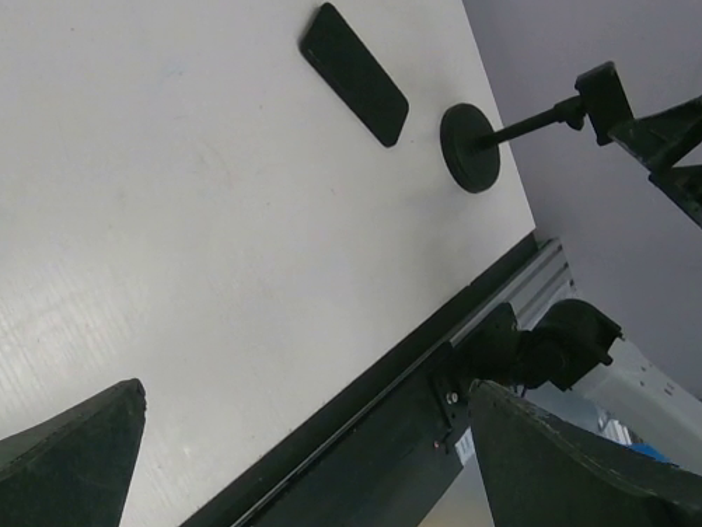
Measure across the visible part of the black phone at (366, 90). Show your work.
Real size ≈ 14.6 cm
Endpoints: (311, 21), (400, 133)
Size in pixels = sqrt((400 - 311)^2 + (133 - 21)^2) = 143 px
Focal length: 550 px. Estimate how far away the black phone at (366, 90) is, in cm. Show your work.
Distance from the camera = focal length * real size / size in pixels = 550 * 14.6 / 143 = 56.2 cm
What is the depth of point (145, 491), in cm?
37.8
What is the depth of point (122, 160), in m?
0.390
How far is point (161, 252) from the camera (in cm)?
40.4
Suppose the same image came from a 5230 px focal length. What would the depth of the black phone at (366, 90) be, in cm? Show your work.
Distance from the camera = focal length * real size / size in pixels = 5230 * 14.6 / 143 = 534.0 cm
